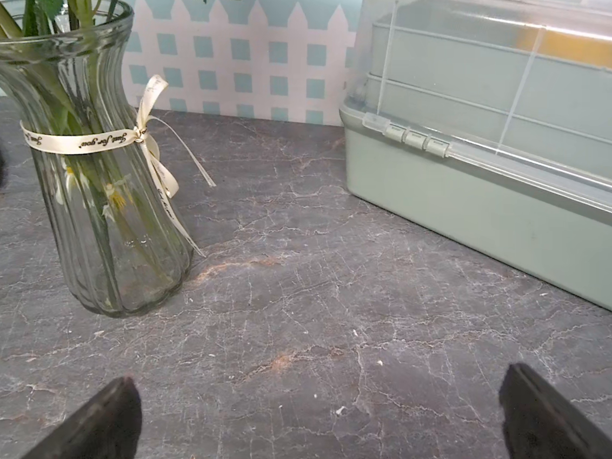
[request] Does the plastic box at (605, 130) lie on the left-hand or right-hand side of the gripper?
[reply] right
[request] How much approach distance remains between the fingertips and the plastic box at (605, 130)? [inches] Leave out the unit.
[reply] 7.7
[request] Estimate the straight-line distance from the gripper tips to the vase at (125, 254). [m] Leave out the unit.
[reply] 0.246
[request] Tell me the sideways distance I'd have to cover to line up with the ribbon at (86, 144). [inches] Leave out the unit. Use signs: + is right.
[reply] -6.0
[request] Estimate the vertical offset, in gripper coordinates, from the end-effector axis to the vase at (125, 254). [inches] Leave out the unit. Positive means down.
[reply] 3.1
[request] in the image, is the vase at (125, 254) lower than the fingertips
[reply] no
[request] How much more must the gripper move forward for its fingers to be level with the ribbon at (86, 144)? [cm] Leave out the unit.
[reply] 16.4
